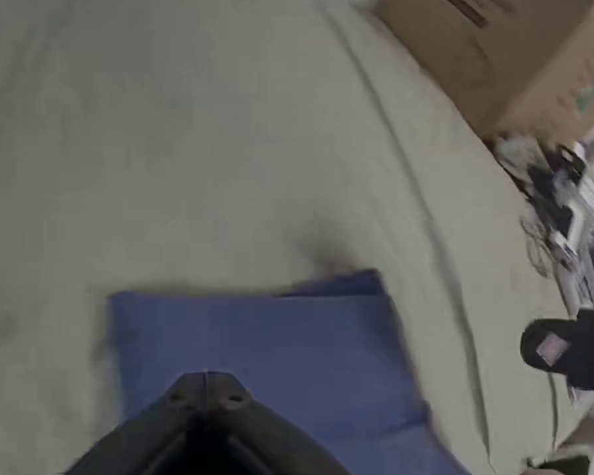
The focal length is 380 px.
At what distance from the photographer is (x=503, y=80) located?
770 mm

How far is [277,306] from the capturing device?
282mm

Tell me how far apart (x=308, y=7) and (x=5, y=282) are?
853 millimetres

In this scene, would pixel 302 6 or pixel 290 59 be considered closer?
pixel 290 59

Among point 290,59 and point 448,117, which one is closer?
point 290,59

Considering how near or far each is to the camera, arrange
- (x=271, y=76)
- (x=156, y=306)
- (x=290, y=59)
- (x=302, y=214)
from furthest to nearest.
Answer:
(x=290, y=59) → (x=271, y=76) → (x=302, y=214) → (x=156, y=306)

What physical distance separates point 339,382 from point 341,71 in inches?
20.65

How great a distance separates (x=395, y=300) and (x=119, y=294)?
0.252 m

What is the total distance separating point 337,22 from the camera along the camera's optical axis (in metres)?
0.810

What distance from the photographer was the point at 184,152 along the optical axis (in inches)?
12.92

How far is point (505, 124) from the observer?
2.643ft

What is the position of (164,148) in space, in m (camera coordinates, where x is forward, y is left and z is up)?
(0.317, 0.118, 0.081)

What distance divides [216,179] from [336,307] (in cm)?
15.3

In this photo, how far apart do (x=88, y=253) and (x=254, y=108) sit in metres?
0.269

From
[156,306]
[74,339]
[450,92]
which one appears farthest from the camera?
[450,92]

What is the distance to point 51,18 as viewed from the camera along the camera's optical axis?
34.8 cm

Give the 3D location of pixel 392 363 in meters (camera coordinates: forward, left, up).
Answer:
(0.308, -0.084, -0.106)

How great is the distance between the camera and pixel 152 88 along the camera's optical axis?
0.356 meters

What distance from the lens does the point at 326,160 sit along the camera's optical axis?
42.9cm

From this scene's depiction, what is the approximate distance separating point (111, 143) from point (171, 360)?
0.195 meters

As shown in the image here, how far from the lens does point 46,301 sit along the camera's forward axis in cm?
19.8

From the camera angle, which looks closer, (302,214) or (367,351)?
(367,351)

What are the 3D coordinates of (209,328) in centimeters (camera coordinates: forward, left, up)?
(24.5, 5.7, -6.3)
